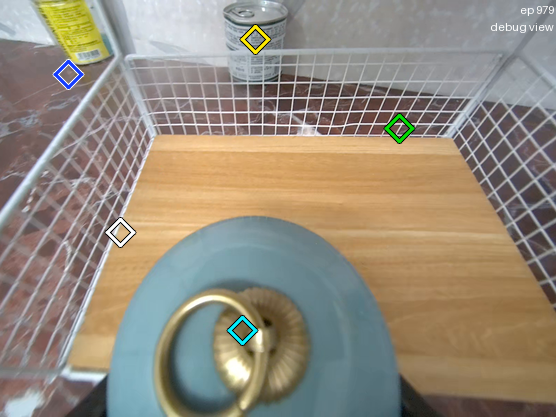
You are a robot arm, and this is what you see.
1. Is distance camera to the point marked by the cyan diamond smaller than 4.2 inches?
Yes
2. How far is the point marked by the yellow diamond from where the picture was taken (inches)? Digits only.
10.4
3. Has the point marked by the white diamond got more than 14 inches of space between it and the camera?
No
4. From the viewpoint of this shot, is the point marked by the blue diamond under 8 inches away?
No
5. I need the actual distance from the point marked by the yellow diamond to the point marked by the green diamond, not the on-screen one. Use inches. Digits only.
7.2
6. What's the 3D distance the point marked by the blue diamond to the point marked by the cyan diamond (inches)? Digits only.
16.9
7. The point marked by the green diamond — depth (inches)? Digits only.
10.7
